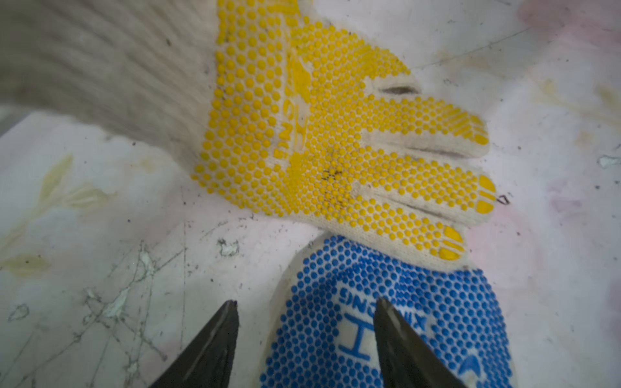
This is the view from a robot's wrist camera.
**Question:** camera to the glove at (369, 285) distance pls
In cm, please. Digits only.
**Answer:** 11.6

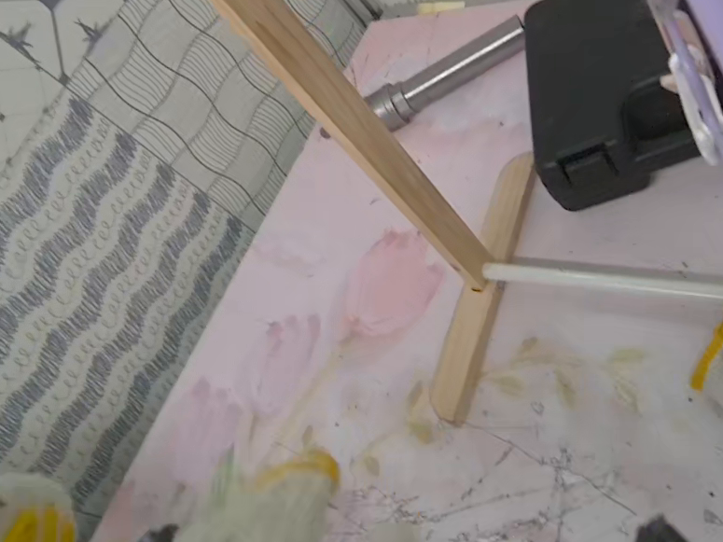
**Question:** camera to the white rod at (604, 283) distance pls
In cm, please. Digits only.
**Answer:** 44.4

